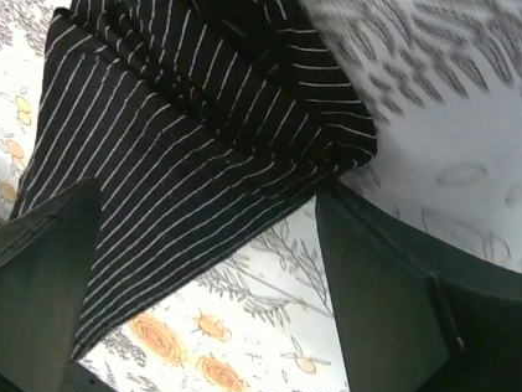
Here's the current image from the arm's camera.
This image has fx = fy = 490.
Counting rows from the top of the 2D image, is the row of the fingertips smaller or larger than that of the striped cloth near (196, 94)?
Larger.
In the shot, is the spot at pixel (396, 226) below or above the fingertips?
Below.
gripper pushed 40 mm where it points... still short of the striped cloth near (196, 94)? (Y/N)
N.
